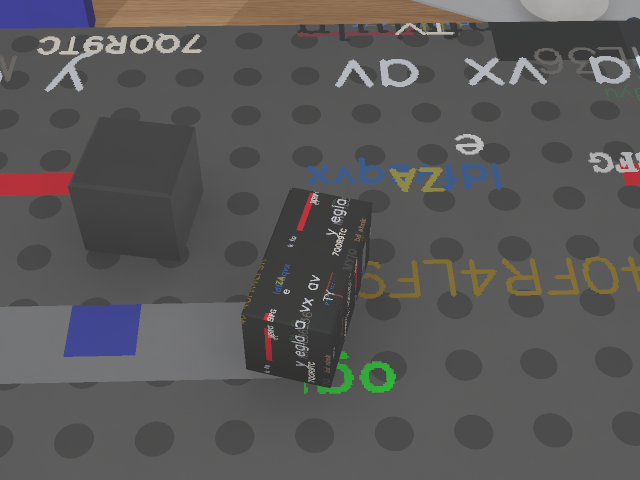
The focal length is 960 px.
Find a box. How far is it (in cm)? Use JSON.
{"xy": [307, 287], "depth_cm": 36.7}
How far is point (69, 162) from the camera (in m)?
0.466
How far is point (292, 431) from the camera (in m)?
0.370
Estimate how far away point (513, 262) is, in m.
0.426
